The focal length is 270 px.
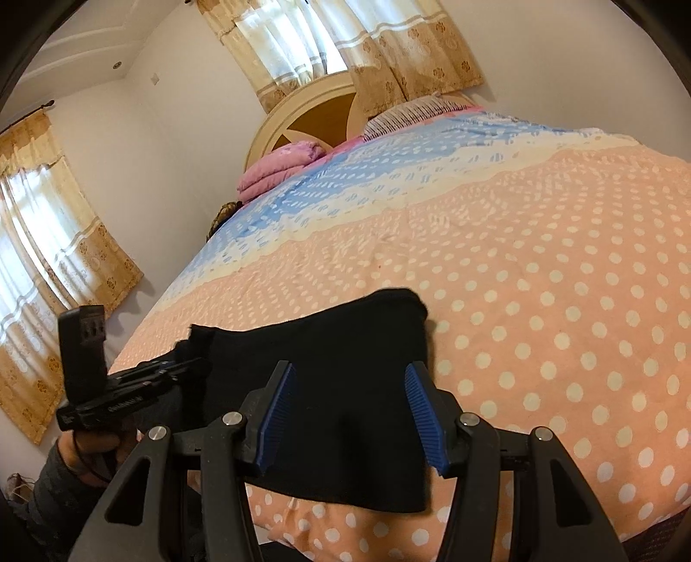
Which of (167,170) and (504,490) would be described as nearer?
(504,490)

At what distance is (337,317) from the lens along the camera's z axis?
0.632 feet

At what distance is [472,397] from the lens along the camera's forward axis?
13.1 centimetres

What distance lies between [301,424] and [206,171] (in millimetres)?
2535

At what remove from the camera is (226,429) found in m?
0.067

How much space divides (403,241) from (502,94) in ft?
6.353

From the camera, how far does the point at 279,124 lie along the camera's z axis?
5.342ft

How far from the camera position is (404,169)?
559mm

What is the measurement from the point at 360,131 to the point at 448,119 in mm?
835

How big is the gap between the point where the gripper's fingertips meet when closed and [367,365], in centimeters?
3.1

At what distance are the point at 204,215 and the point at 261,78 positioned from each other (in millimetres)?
1413

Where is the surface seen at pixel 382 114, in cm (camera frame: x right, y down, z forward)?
(21.3, -111.3, 132.2)

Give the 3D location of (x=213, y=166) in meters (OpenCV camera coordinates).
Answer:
(-1.197, -1.177, 1.944)

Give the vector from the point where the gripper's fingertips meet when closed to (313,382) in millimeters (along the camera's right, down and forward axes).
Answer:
(-24, 22, 46)

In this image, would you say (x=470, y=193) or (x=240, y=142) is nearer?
(x=470, y=193)

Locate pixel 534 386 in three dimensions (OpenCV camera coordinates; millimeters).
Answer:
(99, 47, 109)

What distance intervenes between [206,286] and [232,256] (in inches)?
4.85

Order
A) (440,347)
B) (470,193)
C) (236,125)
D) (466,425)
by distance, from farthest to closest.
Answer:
(236,125), (470,193), (440,347), (466,425)

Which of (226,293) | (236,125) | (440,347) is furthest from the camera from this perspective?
(236,125)

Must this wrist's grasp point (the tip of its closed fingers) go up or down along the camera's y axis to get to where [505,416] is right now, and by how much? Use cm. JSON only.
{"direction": "down", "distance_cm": 2.6}

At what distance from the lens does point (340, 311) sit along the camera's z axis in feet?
0.637

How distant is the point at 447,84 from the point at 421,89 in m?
0.189

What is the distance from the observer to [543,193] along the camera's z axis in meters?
0.210

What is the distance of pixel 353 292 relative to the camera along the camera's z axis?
0.850 ft

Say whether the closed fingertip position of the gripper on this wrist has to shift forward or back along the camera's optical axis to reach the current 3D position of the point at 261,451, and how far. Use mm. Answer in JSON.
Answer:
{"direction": "back", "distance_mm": 66}

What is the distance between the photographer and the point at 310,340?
0.655 ft

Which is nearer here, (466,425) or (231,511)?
(231,511)
